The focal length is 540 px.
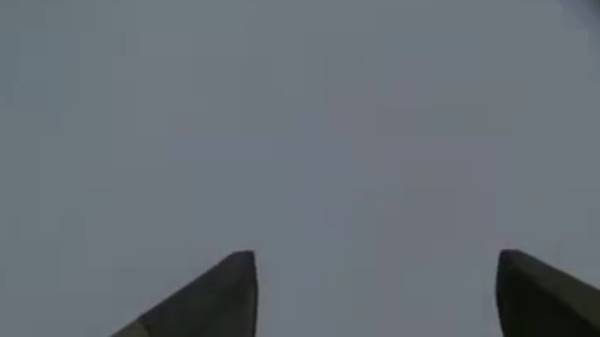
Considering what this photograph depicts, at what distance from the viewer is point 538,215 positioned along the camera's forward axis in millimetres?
294

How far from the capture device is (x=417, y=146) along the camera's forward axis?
0.309m

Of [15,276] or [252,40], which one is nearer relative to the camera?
[15,276]

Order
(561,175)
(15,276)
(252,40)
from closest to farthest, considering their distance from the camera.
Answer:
(15,276), (561,175), (252,40)

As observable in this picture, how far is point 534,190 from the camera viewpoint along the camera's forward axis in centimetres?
30.0

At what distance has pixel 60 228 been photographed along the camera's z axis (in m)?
0.280

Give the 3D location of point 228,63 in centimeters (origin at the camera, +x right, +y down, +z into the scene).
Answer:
(-4.2, -6.2, 32.6)

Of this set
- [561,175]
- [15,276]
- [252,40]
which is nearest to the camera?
[15,276]

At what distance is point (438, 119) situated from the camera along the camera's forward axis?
31.7cm

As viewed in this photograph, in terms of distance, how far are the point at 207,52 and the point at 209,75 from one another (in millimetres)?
16

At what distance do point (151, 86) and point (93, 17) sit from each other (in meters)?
0.062

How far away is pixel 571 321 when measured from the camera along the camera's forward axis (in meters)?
0.076

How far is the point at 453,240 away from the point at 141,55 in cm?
20.9

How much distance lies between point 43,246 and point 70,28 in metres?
0.135

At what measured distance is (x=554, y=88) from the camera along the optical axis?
330 mm

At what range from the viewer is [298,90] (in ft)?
1.052

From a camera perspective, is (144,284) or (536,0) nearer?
(144,284)

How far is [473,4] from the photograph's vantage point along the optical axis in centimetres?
35.4

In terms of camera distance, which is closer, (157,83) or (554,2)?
(157,83)

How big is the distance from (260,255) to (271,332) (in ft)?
0.131

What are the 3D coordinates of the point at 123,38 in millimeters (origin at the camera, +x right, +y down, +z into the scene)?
(-105, -77, 330)

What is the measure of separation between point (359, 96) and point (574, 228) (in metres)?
0.143

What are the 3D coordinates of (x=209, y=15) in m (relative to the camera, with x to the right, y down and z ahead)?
(-0.056, -0.094, 0.340)
